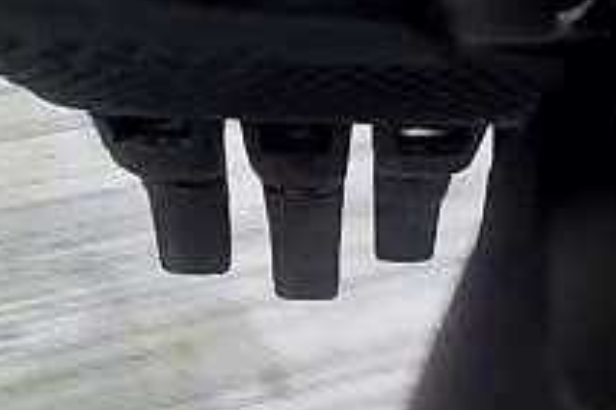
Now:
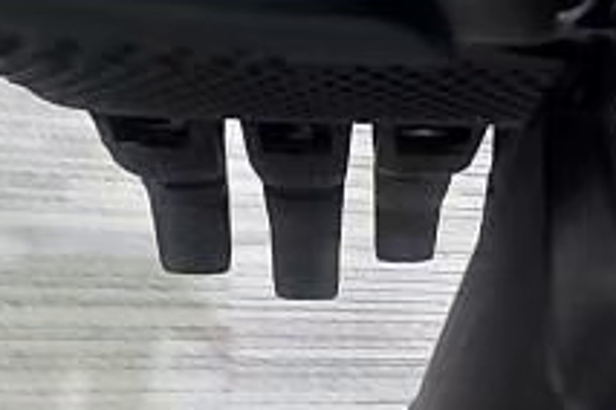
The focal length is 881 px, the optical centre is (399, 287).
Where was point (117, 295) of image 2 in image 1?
hidden
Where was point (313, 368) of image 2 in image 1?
hidden
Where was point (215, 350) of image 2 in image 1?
hidden
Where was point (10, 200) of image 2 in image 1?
out of view
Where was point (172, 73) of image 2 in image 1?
on the gripper
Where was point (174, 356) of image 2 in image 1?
hidden
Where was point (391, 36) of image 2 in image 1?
on the gripper
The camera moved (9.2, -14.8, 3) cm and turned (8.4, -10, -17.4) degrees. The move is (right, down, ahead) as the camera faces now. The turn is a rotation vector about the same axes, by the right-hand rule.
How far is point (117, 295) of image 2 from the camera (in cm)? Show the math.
Same point in image 1: hidden, so can't triangulate
Depth by eye ≈ 59.4 cm
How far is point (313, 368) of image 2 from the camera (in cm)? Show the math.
Same point in image 1: hidden, so can't triangulate
Depth by eye ≈ 60.3 cm
